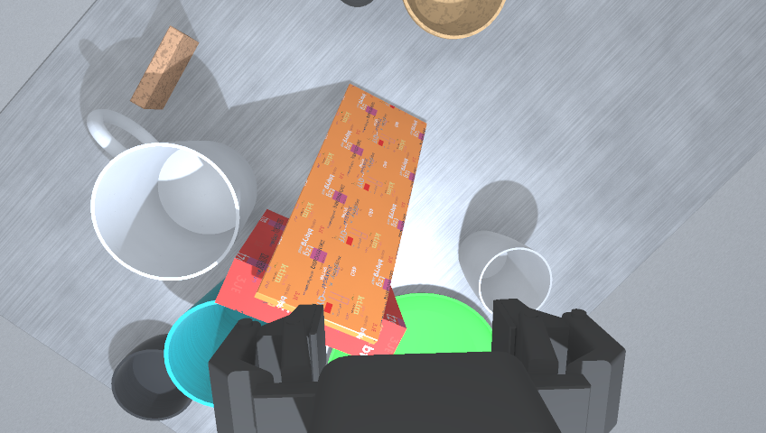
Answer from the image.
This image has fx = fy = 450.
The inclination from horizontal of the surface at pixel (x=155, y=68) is 0°.
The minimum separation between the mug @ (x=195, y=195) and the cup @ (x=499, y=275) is 7.5 inches.
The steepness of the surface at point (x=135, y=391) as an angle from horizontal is 82°.
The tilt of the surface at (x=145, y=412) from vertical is 3°.
